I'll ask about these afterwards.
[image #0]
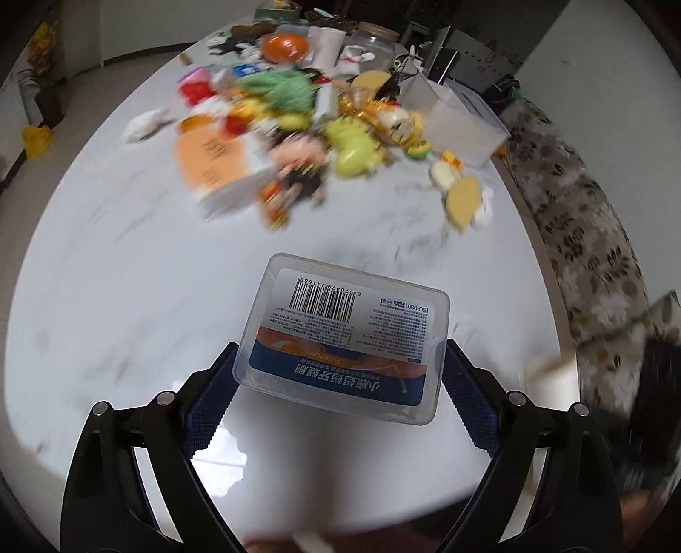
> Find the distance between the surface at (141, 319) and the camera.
~18.0 cm
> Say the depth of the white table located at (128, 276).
~18.9 cm
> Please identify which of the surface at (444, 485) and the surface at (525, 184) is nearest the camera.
the surface at (444, 485)
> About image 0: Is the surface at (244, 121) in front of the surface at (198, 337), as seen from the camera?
no
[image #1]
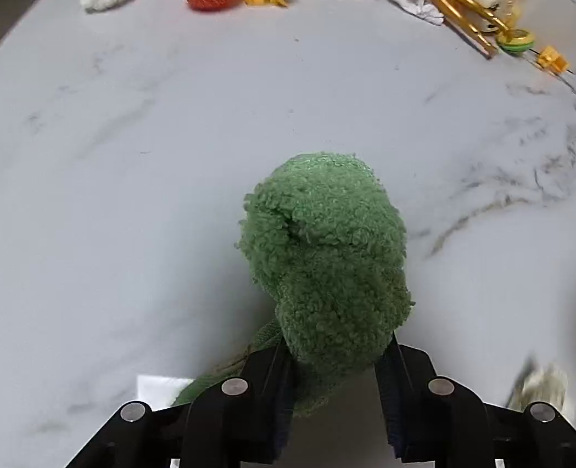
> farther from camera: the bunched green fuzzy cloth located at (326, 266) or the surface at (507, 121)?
the surface at (507, 121)
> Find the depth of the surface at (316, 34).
~22.8 cm
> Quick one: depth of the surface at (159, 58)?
~19.6 cm
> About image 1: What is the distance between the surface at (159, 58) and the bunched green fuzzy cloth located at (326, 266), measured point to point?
~19.4 cm
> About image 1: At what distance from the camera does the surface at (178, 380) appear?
~12.4 cm
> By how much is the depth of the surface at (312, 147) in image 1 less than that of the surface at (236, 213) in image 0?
7.2 cm
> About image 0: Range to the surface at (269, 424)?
~18.1 cm
